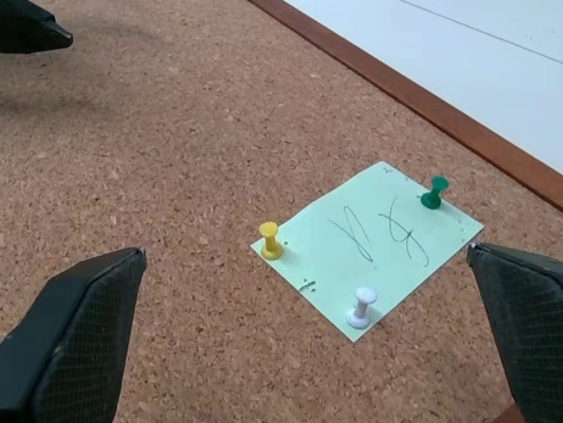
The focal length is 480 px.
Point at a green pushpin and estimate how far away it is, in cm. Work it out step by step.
Position in the image: (436, 190)
Endpoints: (427, 208), (440, 176)
Span in the image = √((440 - 427)² + (208 - 176)²) = 35 px
Actual span ≈ 1.4 cm
Distance = focal length × actual span / span in the image = 480 × 1.4 / 35 = 19.2 cm
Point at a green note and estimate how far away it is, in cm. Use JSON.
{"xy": [369, 250], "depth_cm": 17.1}
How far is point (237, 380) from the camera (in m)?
0.138
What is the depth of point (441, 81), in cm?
26.9
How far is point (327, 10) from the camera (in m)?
0.327
